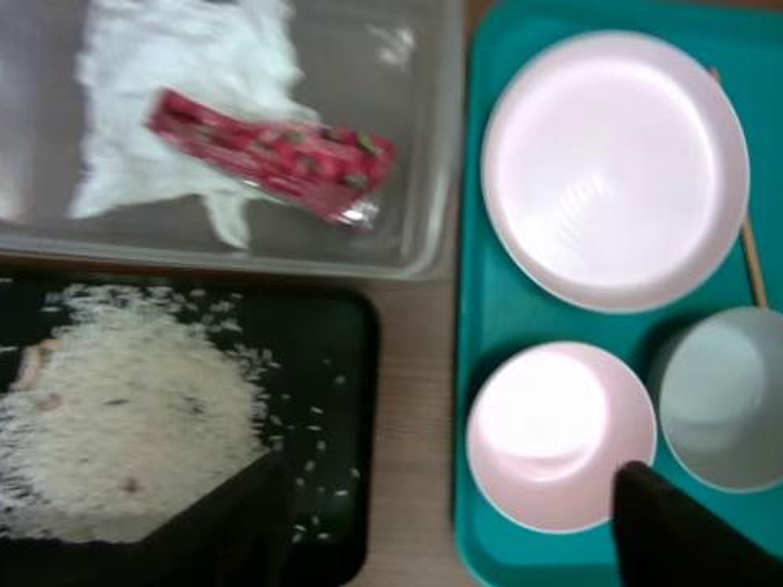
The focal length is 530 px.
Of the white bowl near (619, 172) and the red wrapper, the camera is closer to the red wrapper.
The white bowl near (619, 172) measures 18.8 cm across.
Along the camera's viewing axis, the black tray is 35.3 cm out.
